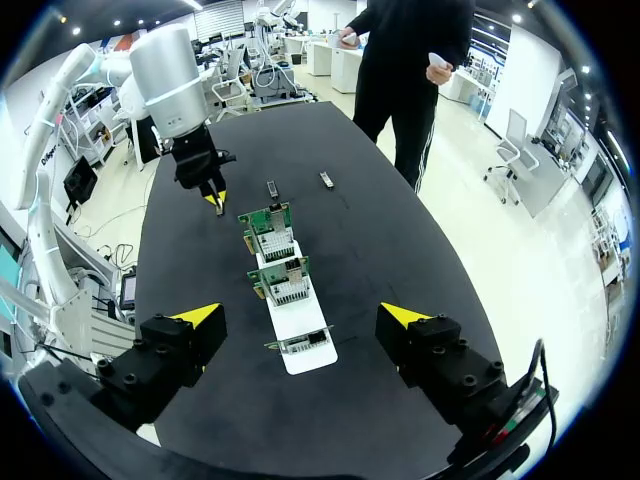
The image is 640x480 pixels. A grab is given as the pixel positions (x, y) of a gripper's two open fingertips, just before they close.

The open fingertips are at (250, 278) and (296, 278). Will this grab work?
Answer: No

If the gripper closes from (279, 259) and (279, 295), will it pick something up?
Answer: Yes

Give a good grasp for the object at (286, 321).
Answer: [[242, 285], [320, 272]]

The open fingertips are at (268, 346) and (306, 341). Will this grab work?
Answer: No

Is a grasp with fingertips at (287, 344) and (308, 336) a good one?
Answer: No

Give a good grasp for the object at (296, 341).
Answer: [[295, 330], [301, 350]]

